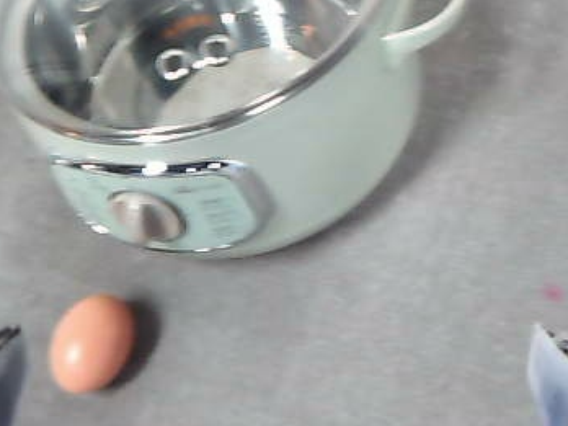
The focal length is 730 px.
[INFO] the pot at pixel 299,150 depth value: 37.1 centimeters
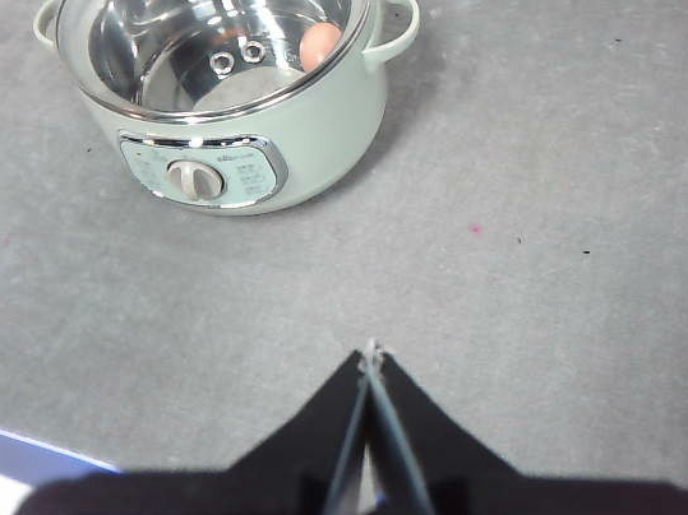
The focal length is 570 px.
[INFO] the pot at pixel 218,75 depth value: 54.7 centimeters
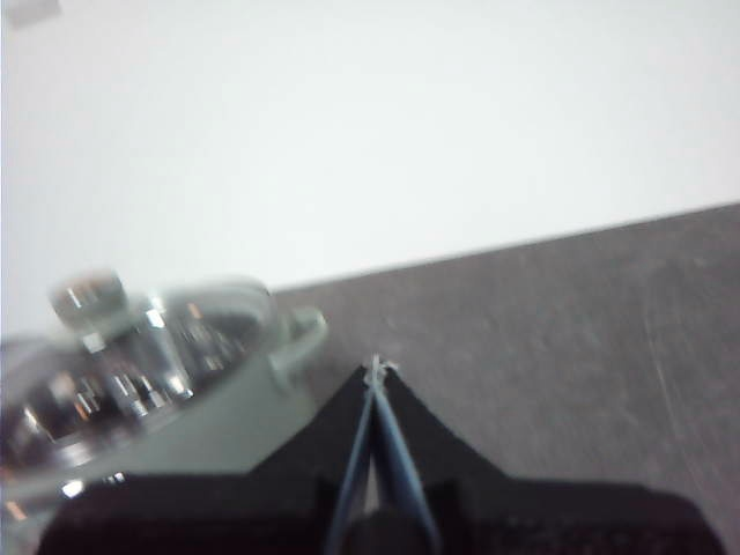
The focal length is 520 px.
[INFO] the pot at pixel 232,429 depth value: 32.2 centimeters
